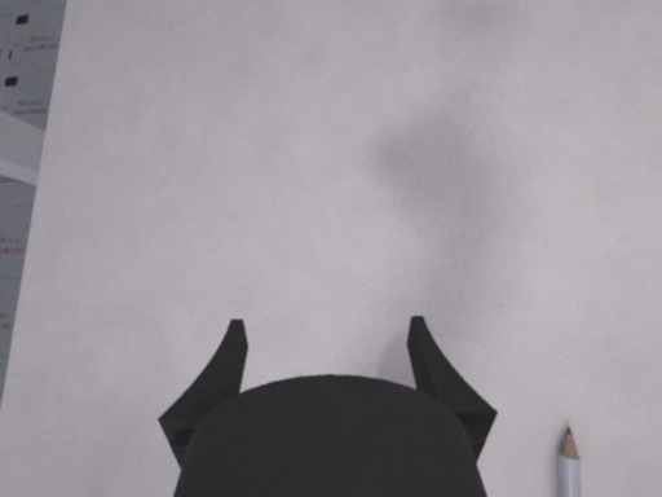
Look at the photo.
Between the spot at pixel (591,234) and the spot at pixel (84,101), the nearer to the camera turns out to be the spot at pixel (591,234).
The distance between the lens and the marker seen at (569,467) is 341 millimetres.
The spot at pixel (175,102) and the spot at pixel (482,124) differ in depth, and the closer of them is the spot at pixel (482,124).
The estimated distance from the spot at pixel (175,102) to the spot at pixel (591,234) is 531 millimetres.
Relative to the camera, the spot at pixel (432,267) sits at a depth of 409 millimetres.
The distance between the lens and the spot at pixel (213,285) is 463 millimetres.
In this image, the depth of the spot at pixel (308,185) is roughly 454 millimetres.
